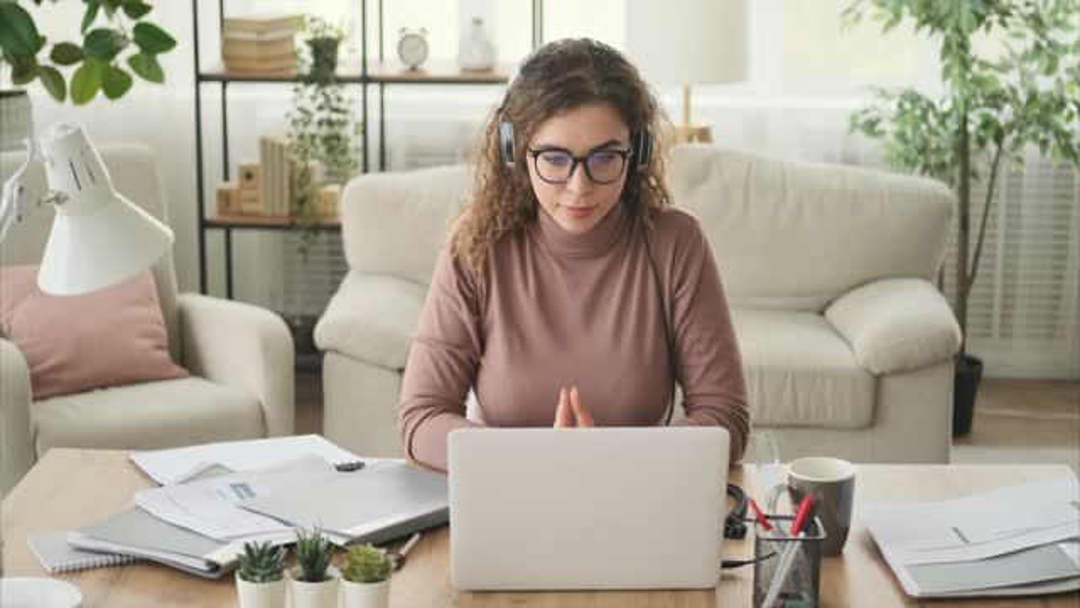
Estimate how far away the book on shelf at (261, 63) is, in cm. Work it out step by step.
Opposite edges: (224, 65), (298, 63)
True span across the line of sight ~ 21.4 cm
Span in the image = sqrt((298 - 224)**2 + (65 - 63)**2) = 74 px
Focal length ~ 1630 px
Depth = focal length * true span / span in the image = 1630 * 21.4 / 74 = 471.4 cm
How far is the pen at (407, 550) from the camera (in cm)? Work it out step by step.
Opposite edges: (418, 532), (394, 569)
True span across the line of sight ~ 4.9 cm
Span in the image = sqrt((418 - 394)**2 + (569 - 532)**2) = 44 px
Depth = focal length * true span / span in the image = 1630 * 4.9 / 44 = 181.5 cm
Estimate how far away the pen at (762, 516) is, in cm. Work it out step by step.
Opposite edges: (748, 498), (772, 529)
True span across the line of sight ~ 4.1 cm
Span in the image = sqrt((772 - 748)**2 + (529 - 498)**2) = 39 px
Depth = focal length * true span / span in the image = 1630 * 4.1 / 39 = 171.4 cm
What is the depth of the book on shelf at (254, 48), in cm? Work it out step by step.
Opposite edges: (221, 47), (296, 46)
True span across the line of sight ~ 21.5 cm
Span in the image = sqrt((296 - 221)**2 + (47 - 46)**2) = 75 px
Depth = focal length * true span / span in the image = 1630 * 21.5 / 75 = 467.3 cm
